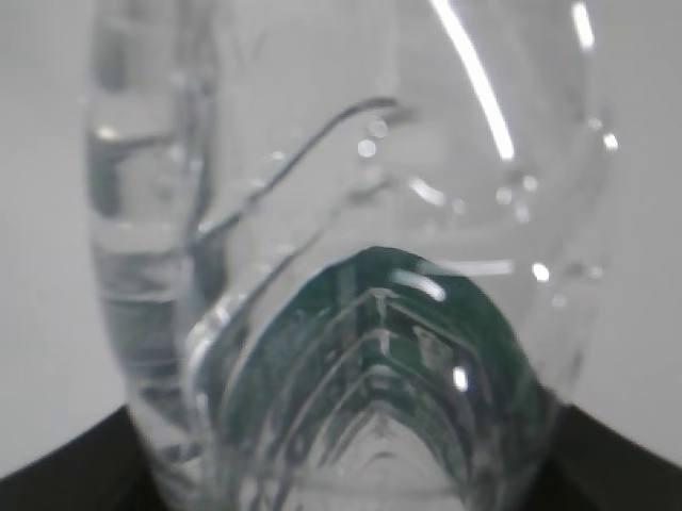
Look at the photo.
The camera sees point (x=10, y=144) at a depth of 15 in.
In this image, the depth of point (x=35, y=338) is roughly 17 in.
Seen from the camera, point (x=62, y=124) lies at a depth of 17 in.
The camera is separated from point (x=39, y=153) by 16 in.
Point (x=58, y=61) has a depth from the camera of 16 in.
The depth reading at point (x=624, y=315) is 13 in.
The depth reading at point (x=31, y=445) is 17 in.
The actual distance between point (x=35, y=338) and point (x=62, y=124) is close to 7 in.
